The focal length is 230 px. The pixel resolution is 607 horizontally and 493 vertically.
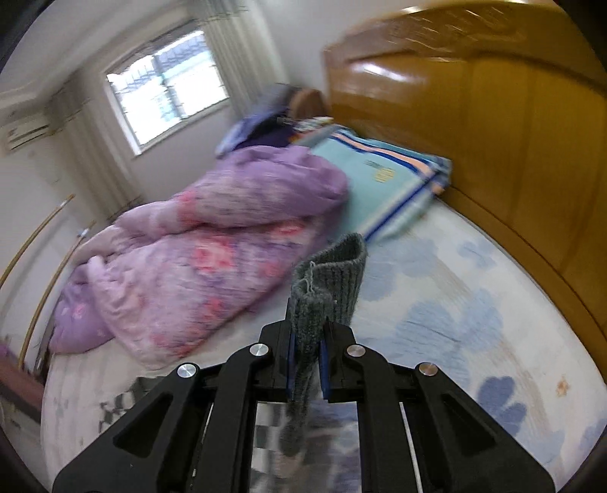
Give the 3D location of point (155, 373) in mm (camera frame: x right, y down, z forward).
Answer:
(-407, 348, 483)

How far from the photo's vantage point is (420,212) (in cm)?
59.1

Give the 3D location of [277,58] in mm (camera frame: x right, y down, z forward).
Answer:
(-286, -2186, 2035)

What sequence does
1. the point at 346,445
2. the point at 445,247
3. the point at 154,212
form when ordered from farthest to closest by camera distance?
the point at 154,212, the point at 445,247, the point at 346,445

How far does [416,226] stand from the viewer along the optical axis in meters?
0.566

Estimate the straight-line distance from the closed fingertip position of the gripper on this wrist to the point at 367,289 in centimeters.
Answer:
39.9

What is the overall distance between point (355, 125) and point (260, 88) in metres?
1.900

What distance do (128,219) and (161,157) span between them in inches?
72.45

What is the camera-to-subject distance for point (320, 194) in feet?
1.671

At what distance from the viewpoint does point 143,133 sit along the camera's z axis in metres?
2.209

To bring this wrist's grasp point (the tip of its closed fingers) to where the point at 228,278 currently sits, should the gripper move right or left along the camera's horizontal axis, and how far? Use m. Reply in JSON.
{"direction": "left", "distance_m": 0.166}

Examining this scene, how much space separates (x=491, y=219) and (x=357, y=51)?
796 millimetres

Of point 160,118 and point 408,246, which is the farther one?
point 160,118

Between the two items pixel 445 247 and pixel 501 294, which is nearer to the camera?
pixel 501 294

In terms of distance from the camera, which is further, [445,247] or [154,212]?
[154,212]

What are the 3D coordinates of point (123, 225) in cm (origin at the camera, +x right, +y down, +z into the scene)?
(-103.8, -13.0, 105.7)

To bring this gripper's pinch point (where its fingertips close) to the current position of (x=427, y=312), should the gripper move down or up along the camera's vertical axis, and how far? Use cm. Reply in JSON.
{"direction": "down", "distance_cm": 9.2}

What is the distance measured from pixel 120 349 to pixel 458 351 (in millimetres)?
971

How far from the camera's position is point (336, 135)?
37.80 inches

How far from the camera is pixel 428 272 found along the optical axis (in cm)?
46.3

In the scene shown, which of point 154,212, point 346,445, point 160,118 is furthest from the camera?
point 160,118

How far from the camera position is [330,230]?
628 millimetres

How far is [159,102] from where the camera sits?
2.069 meters

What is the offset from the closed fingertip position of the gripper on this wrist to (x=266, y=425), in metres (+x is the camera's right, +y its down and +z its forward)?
(-0.068, 0.292, 0.208)

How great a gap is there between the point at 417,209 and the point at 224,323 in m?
0.588

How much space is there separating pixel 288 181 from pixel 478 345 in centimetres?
50.2

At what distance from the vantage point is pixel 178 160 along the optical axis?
2.457 meters
